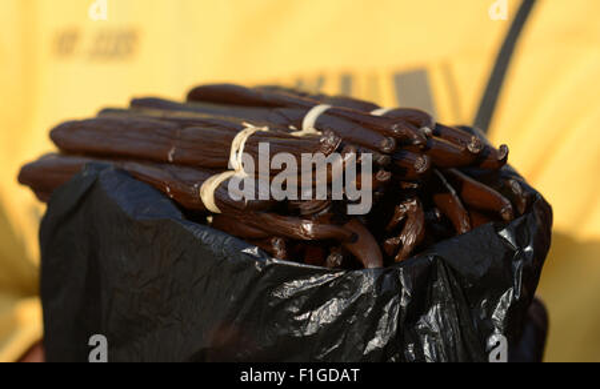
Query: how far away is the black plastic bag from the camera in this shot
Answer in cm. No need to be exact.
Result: 37
